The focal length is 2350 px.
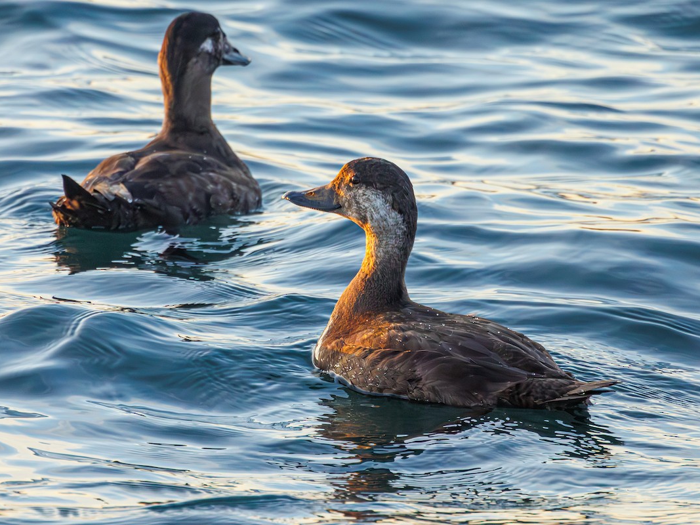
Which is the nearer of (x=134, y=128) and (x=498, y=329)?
(x=498, y=329)

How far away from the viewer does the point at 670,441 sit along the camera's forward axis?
36.9 ft

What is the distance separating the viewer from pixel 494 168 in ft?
77.1

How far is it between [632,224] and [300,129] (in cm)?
736

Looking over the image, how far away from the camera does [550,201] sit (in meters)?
21.3

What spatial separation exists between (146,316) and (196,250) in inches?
144

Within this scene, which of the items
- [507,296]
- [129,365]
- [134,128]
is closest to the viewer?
[129,365]

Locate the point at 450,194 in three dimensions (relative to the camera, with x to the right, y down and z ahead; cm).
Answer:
(93, -63, 2170)

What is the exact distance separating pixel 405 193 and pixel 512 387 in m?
2.56

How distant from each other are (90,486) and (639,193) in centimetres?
1257

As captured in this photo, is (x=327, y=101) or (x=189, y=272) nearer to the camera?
(x=189, y=272)

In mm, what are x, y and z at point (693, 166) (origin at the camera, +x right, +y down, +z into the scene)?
(3406, -952, 23282)

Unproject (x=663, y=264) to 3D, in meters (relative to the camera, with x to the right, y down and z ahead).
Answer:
(2.36, 0.01, 17.71)

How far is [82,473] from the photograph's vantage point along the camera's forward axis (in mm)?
10122

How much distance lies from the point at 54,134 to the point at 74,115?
158cm

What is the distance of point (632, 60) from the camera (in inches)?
1226

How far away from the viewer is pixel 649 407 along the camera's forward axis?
12.3 m

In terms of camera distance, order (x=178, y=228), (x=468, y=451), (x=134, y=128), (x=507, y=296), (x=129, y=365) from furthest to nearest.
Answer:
(x=134, y=128) > (x=178, y=228) > (x=507, y=296) > (x=129, y=365) > (x=468, y=451)

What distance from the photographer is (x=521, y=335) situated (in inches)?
498

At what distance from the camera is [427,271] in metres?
17.4

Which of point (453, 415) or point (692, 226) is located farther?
point (692, 226)

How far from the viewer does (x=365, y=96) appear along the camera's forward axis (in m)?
28.5

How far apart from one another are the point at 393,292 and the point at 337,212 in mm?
812
